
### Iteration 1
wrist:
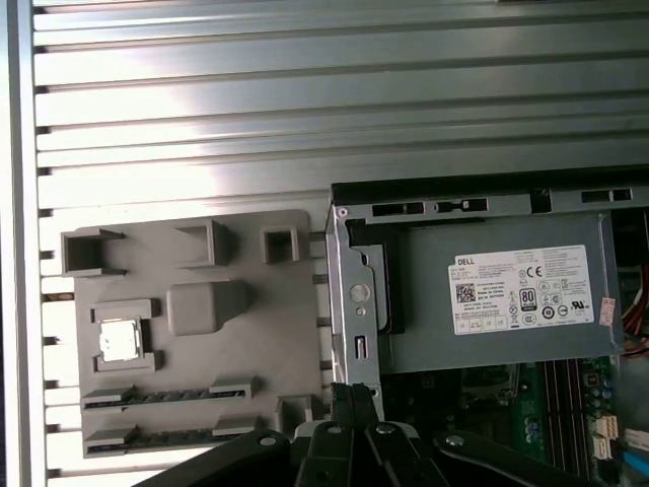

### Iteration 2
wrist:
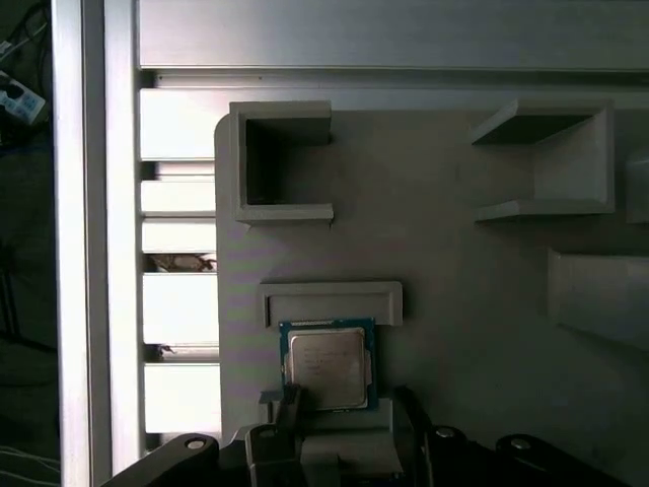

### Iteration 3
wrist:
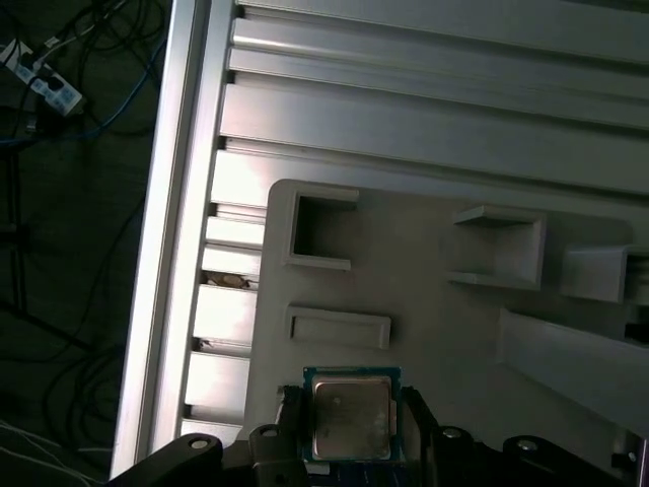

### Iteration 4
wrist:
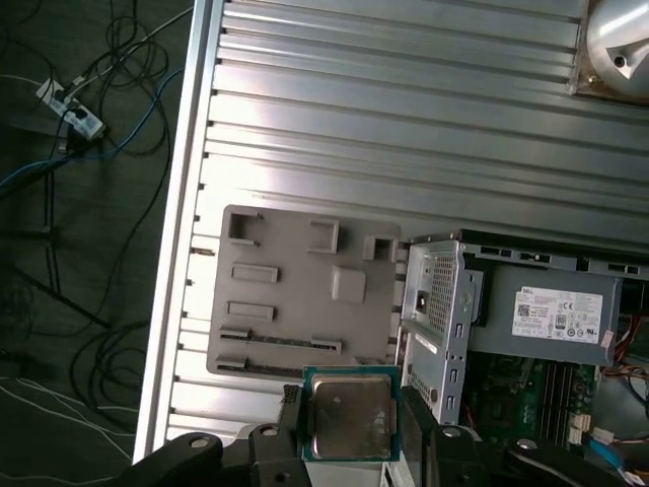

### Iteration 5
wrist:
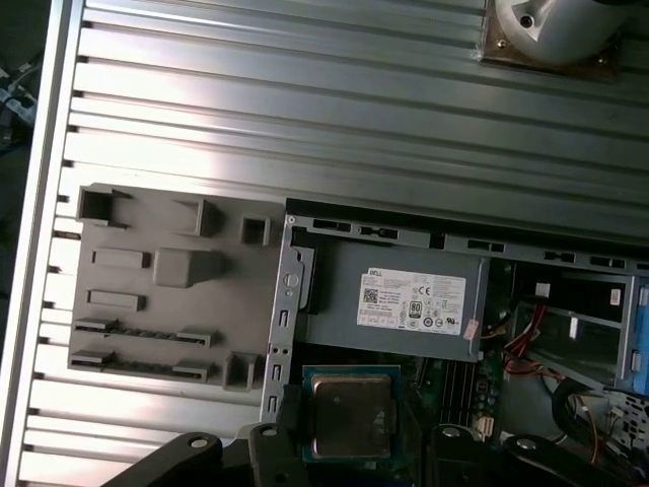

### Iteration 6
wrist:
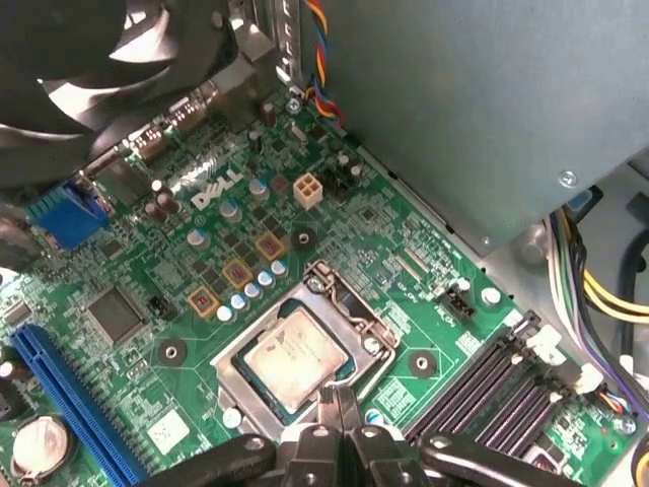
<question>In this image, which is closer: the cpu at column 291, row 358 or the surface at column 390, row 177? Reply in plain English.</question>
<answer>That's the cpu at column 291, row 358.</answer>
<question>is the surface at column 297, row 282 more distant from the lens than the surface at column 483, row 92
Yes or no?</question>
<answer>yes</answer>
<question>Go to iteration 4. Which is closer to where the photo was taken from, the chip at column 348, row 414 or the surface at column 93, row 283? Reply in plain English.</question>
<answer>The chip at column 348, row 414, by the look of it.</answer>
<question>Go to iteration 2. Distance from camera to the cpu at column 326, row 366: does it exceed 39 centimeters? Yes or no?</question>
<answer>no</answer>
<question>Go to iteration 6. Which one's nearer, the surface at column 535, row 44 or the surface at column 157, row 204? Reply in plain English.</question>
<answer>Closer: the surface at column 535, row 44</answer>
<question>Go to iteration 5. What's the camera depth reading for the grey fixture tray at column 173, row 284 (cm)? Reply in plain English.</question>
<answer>Depth: 30.5 centimeters.</answer>
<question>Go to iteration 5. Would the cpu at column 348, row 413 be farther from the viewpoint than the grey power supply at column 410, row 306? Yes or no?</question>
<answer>no</answer>
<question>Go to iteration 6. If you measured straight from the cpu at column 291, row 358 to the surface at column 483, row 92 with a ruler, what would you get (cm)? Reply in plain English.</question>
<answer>~12.0 centimeters</answer>
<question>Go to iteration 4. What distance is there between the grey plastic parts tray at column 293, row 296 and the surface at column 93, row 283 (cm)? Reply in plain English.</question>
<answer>About 110.6 centimeters.</answer>
